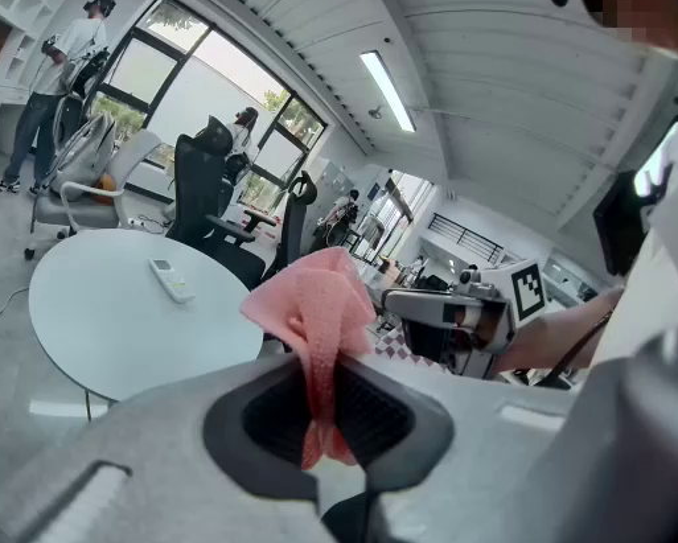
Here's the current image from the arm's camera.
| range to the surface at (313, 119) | 129.7 inches |
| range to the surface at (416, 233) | 177.9 inches |
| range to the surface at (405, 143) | 128.4 inches |
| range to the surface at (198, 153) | 31.4 inches |
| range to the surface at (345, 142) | 147.6 inches |
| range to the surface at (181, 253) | 18.5 inches |
